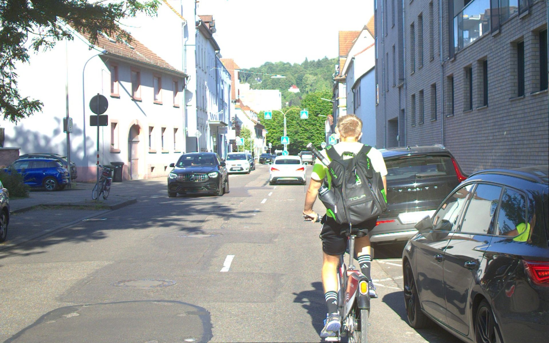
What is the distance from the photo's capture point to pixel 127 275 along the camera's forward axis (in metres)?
12.6

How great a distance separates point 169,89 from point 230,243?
148ft

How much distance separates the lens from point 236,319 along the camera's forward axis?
939cm

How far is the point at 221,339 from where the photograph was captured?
8246 millimetres

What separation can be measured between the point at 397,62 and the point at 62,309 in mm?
43210

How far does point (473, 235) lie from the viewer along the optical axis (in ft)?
23.2

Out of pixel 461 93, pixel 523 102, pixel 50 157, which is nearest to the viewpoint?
pixel 523 102

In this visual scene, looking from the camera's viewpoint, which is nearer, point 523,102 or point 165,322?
point 165,322

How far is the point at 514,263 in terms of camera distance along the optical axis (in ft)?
19.4

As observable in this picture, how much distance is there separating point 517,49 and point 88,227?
10208mm

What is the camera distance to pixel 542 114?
19610mm

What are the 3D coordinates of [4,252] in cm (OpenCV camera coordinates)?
(-448, 140, 1637)

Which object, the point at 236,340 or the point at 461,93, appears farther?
the point at 461,93

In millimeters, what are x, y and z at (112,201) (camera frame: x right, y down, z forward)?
(-4822, 986, 29476)

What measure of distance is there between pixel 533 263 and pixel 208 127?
233ft

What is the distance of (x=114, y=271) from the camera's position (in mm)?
12965

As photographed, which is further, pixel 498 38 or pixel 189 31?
pixel 189 31

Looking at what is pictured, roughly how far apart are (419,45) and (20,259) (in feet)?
92.6

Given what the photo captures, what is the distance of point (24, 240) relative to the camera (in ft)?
61.2

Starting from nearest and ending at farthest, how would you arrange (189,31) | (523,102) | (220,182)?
(523,102) < (220,182) < (189,31)

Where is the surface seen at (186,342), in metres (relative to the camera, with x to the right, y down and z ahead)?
(-0.70, 1.41, 7.96)

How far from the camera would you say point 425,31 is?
3847 cm

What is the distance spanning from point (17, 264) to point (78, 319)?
5.21 m
